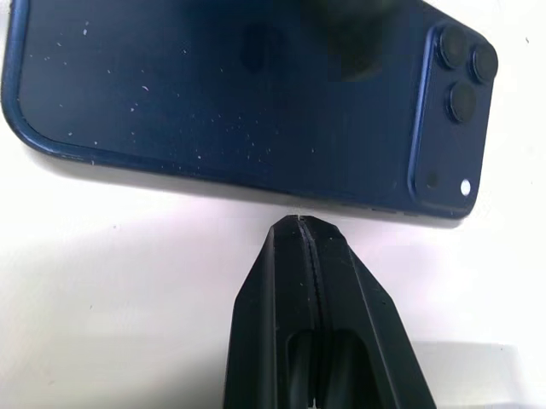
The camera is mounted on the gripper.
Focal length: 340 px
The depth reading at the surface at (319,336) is 0.059 m.
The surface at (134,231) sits 0.103 m from the camera.
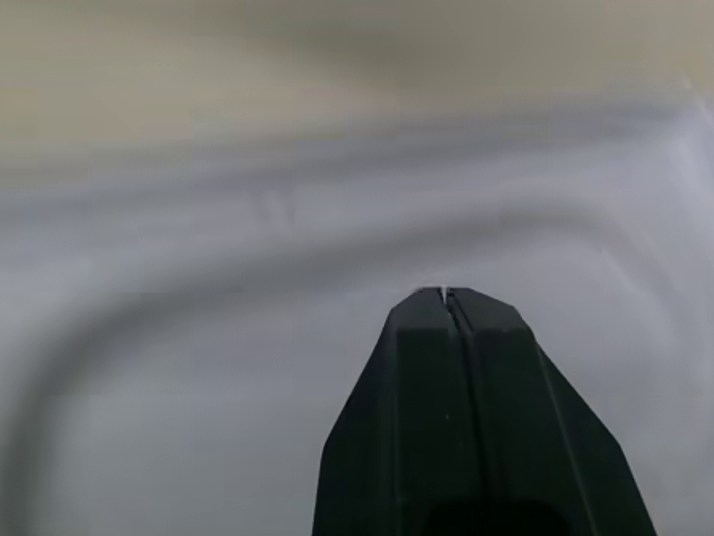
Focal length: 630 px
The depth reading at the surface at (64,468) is 0.097 m.
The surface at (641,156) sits 0.168 m from the camera.
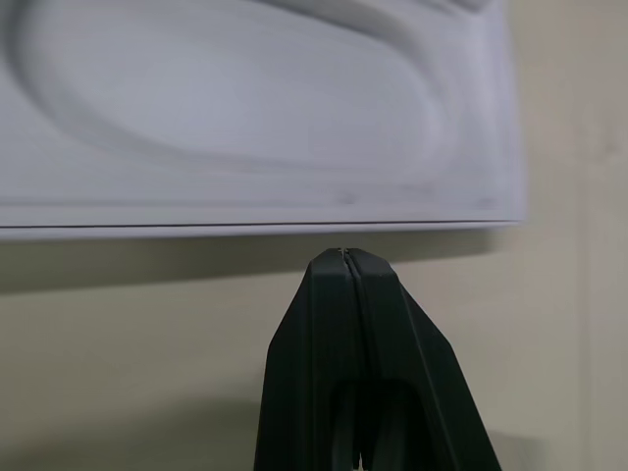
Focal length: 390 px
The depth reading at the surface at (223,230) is 0.093 m.
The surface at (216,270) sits 0.093 m from the camera.
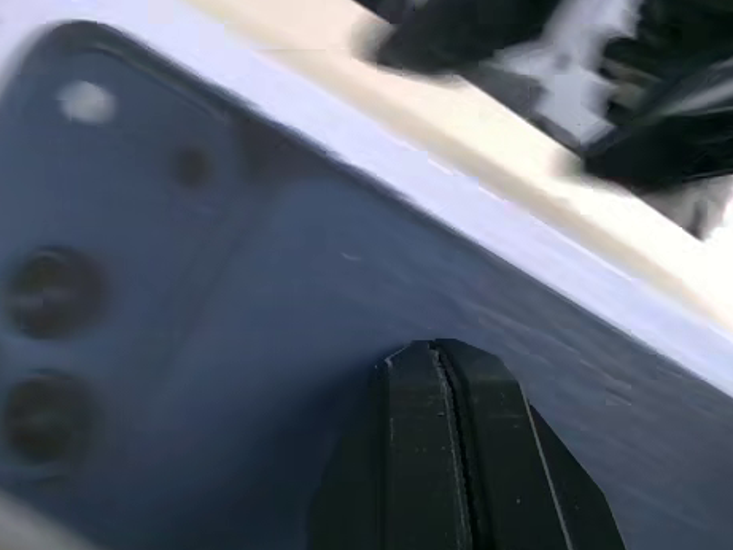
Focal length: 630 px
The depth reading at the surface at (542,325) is 0.102 m.
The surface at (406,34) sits 0.193 m from the camera.
